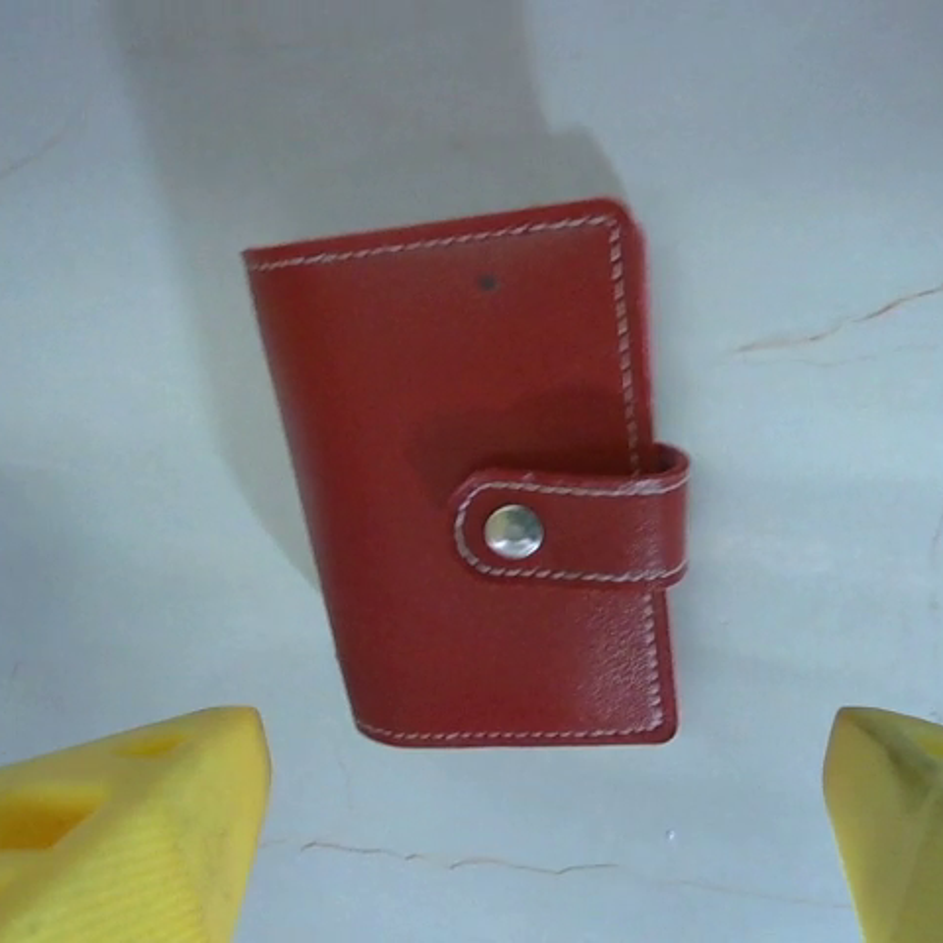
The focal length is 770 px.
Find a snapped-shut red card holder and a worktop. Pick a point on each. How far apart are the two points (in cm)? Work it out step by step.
Snapped-shut red card holder: pixel (472, 472), depth ≈ 13.6 cm
Worktop: pixel (934, 177), depth ≈ 11.6 cm
Offset in the image plane ≈ 8.4 cm
Depth offset = 13.6 - 11.6 = 2.0 cm
Straight-line distance = √(offset in the image plane² + depth offset²) = √(8.4² + 2.0²) = 8.6 cm
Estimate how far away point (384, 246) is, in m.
0.126
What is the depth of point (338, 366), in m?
0.137
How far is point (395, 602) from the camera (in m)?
0.151
